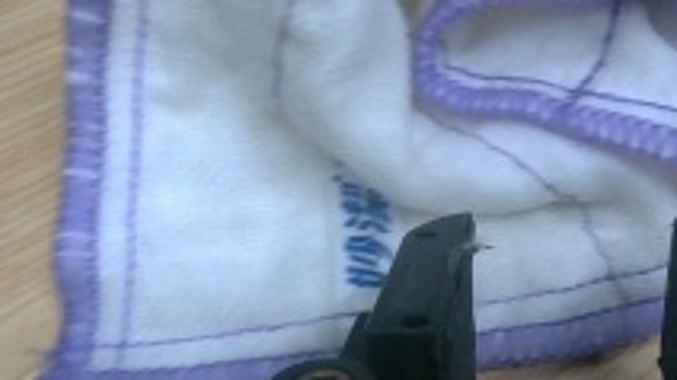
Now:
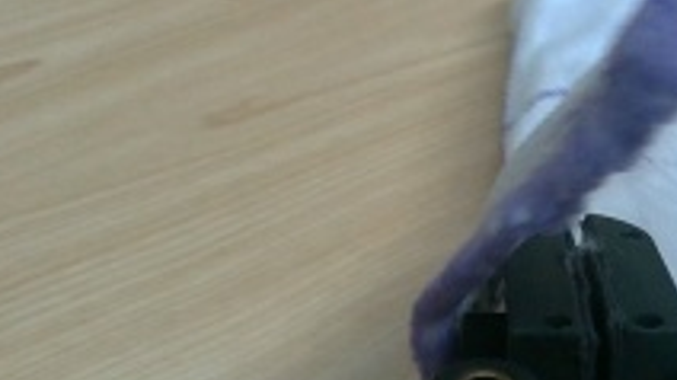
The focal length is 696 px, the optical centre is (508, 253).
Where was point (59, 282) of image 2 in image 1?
out of view
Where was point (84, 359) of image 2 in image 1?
out of view
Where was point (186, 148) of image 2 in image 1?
out of view
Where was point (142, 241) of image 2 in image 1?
out of view
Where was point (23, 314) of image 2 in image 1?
out of view
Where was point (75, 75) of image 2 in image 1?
out of view
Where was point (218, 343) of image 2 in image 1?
out of view
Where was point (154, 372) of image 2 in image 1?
out of view
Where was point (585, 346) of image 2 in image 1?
on the gripper
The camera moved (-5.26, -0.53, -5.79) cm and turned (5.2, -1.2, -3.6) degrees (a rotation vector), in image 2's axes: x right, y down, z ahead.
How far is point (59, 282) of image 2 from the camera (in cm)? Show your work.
Match in image 1: out of view, so can't triangulate
Estimated depth ≈ 17.6 cm
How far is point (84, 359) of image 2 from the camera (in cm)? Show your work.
Match in image 1: out of view, so can't triangulate
Estimated depth ≈ 16.5 cm
